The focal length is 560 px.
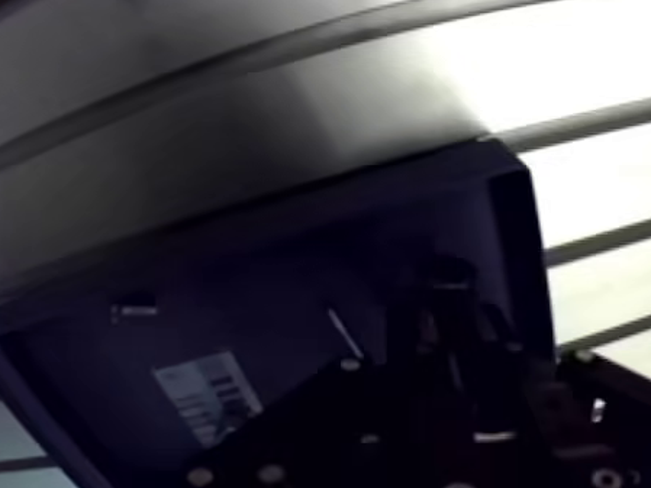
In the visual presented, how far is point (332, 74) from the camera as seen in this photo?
0.554ft

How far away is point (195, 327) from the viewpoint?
0.204m

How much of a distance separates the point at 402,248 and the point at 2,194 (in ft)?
0.493

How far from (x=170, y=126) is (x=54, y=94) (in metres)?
0.043

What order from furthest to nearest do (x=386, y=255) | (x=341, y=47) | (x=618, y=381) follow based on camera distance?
(x=386, y=255), (x=341, y=47), (x=618, y=381)

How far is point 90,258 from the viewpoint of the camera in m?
0.197

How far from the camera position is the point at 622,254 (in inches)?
7.95

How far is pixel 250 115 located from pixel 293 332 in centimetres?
8.1

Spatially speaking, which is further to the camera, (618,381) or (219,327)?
(219,327)

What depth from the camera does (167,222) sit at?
7.51 inches

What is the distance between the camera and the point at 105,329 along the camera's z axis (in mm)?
204

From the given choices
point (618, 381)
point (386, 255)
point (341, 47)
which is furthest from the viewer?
point (386, 255)

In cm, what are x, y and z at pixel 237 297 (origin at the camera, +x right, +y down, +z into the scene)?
(-3.2, 1.9, 19.8)

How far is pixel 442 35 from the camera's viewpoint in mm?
163

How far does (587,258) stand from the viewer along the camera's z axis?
7.98 inches

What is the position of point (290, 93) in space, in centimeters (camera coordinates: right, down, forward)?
(-1.1, -4.8, 17.2)

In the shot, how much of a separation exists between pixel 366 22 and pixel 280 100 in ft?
0.121

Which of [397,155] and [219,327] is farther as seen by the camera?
[219,327]

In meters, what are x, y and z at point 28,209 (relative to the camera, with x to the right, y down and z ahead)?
(-0.111, -0.014, 0.187)

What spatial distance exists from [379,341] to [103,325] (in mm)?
107

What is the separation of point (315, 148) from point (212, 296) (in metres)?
0.065

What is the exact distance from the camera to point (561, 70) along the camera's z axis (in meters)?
0.168

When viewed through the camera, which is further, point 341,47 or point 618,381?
point 341,47
